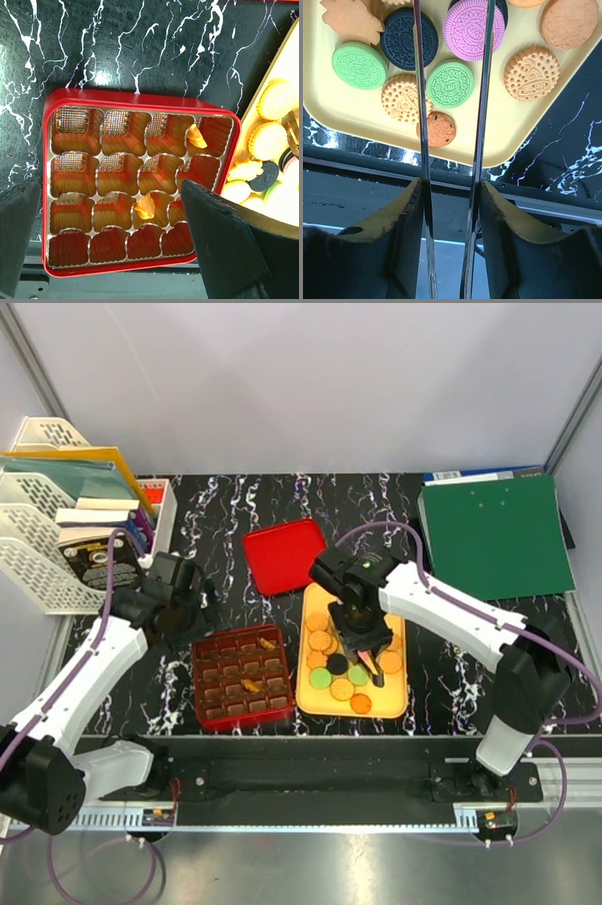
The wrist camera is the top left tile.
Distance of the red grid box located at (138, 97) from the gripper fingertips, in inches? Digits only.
4.5
